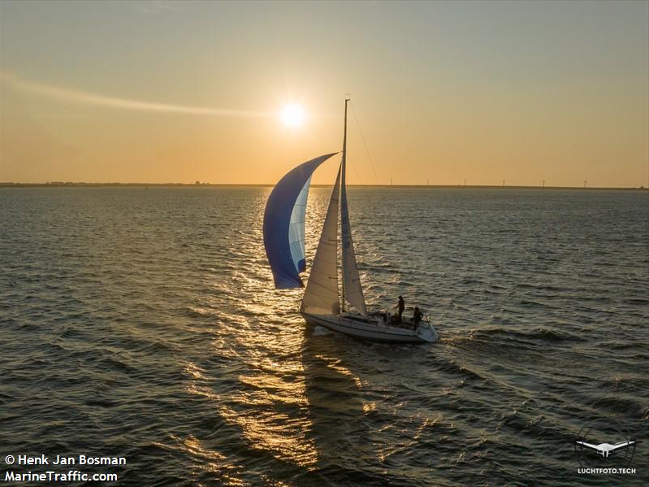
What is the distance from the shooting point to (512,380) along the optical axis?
2482 cm

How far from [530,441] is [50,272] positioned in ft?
152

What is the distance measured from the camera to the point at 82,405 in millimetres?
21835

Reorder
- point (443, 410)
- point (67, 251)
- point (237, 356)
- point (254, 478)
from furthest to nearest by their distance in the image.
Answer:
point (67, 251) → point (237, 356) → point (443, 410) → point (254, 478)

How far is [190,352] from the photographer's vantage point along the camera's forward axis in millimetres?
28540

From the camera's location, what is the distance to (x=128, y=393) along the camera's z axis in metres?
23.0

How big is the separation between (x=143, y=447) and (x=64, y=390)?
6.99 meters

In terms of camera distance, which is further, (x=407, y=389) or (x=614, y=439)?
(x=407, y=389)

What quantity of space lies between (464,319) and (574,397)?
1241 cm

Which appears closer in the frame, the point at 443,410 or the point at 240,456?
the point at 240,456

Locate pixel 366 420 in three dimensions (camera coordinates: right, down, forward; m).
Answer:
(1.72, 7.22, 21.06)

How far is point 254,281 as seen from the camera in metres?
48.8

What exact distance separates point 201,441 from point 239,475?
110 inches

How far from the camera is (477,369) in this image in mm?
26193

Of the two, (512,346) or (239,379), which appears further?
(512,346)

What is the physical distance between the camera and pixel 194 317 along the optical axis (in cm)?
3546

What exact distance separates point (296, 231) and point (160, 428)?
13.5m

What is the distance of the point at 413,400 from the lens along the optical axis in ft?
75.0

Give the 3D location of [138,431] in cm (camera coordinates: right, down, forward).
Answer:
(-711, 717, 1973)

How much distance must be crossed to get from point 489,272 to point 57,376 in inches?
1625

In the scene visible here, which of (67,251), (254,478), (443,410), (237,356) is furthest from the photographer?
(67,251)

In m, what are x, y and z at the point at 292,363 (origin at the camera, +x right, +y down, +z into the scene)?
(-1.71, 6.27, 27.11)

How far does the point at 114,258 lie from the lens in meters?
59.3
